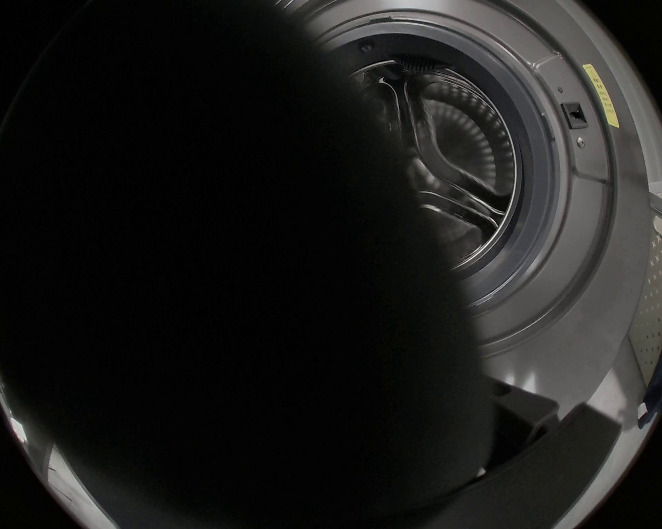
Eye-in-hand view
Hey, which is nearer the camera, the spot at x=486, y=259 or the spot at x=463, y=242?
I'd say the spot at x=486, y=259.
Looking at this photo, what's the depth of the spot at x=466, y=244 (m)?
0.356 meters.
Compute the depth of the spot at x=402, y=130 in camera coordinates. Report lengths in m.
I'd say 0.328 meters.
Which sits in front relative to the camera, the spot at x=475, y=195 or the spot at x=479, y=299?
The nearer one is the spot at x=479, y=299.
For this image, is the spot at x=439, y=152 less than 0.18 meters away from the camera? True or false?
False
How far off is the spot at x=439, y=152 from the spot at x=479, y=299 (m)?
The distance is about 0.333 meters.
